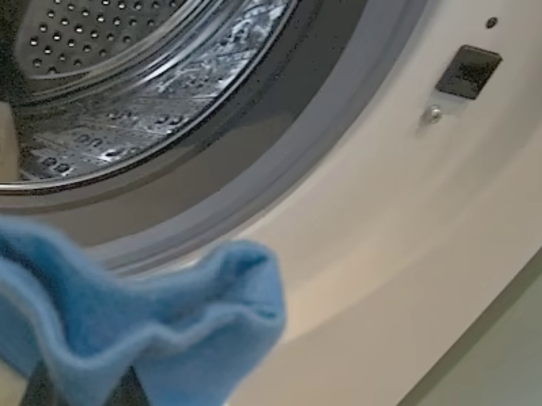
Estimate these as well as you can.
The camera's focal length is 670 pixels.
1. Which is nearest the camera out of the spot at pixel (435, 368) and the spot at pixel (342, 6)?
spot at pixel (342, 6)
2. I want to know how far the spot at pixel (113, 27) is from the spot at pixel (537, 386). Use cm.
45.6
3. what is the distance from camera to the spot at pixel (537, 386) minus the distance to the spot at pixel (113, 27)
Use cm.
-12.7
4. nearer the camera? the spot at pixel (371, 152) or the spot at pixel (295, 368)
spot at pixel (371, 152)
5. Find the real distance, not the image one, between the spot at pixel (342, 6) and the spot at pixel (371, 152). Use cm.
7.0
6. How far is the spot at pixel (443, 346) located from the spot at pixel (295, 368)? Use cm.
9.2
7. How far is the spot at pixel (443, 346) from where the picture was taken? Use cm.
43.9
